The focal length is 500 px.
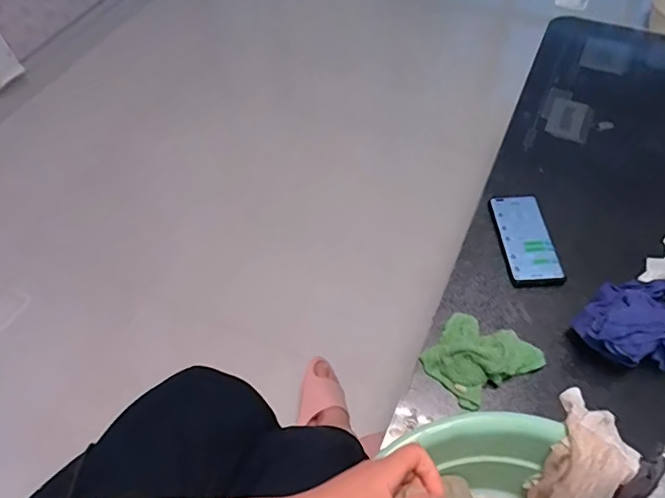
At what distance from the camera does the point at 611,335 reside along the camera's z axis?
1.968 feet

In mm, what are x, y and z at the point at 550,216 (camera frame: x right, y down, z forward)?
(341, -50, 786)

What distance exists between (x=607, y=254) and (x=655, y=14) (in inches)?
65.66

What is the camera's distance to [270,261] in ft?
6.768

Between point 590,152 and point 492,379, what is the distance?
49.7cm

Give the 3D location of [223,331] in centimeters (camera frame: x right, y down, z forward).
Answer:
(-41.1, 31.2, 189.3)

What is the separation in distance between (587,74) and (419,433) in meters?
0.874

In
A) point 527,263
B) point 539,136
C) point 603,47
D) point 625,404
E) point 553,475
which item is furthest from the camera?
point 603,47

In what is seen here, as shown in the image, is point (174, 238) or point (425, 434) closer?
point (425, 434)

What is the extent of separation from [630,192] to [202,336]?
154.1cm

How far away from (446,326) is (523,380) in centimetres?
11.6

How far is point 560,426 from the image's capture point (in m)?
0.483

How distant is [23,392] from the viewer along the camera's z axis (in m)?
1.664

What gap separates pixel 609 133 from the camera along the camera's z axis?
2.986 feet

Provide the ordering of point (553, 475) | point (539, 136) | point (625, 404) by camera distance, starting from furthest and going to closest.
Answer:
point (539, 136) > point (625, 404) > point (553, 475)

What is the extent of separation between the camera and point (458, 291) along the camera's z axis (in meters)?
0.712

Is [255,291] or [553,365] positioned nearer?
[553,365]

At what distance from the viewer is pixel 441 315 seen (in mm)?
693

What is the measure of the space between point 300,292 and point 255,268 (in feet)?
0.839

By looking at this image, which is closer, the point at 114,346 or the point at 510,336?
the point at 510,336

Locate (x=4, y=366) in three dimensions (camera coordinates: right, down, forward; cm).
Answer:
(-109.2, 39.0, 167.0)

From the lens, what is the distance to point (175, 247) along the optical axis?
1.951m

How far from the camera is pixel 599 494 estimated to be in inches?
18.13
